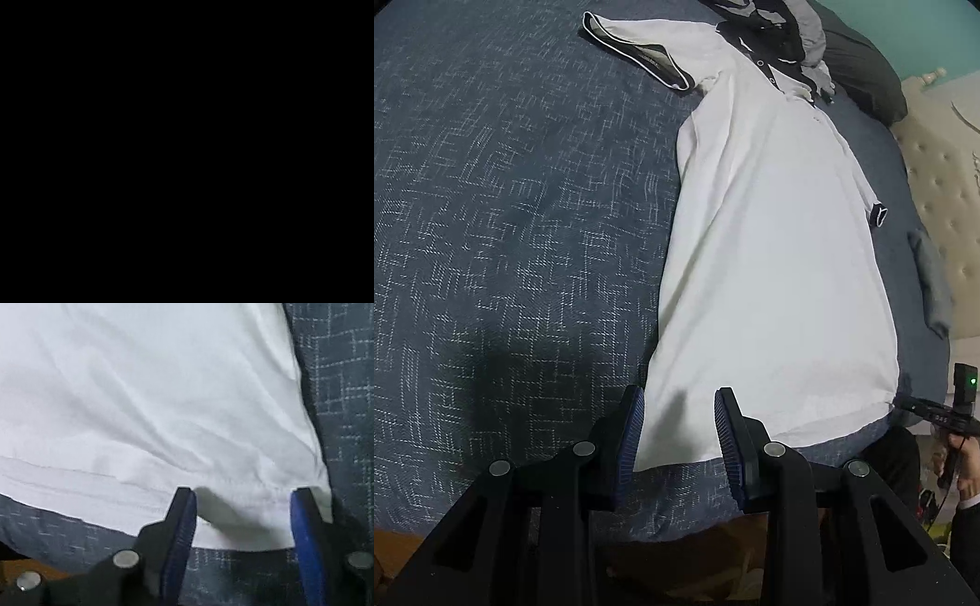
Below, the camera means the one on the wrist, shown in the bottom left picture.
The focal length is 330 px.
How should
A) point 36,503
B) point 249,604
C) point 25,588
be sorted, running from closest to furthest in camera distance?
1. point 25,588
2. point 249,604
3. point 36,503

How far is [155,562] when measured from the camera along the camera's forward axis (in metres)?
0.088

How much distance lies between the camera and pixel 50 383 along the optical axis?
7.48 inches

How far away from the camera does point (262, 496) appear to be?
0.416 feet

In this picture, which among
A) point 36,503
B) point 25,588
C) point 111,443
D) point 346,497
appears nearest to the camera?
point 25,588

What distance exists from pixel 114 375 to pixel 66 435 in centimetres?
4.9

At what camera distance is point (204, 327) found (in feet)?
0.458

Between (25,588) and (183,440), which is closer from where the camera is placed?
(25,588)

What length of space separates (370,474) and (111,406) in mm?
124

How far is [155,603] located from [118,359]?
0.413 ft

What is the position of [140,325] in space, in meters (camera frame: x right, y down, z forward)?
(-0.025, -0.065, 0.158)

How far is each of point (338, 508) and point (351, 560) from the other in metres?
0.036

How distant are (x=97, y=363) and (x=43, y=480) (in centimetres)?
8.0

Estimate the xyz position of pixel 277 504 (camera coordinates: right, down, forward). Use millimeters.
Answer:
(35, 20, 124)

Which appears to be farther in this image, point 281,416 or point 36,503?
point 36,503

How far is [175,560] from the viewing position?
0.308ft

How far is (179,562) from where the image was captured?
0.320ft

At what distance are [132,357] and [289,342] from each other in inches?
3.12

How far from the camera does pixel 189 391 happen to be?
0.142 m

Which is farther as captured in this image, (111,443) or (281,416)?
(111,443)

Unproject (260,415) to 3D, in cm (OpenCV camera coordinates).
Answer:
(2.8, -1.5, 12.5)

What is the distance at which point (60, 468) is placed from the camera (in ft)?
0.609

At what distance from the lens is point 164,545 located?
0.309 feet
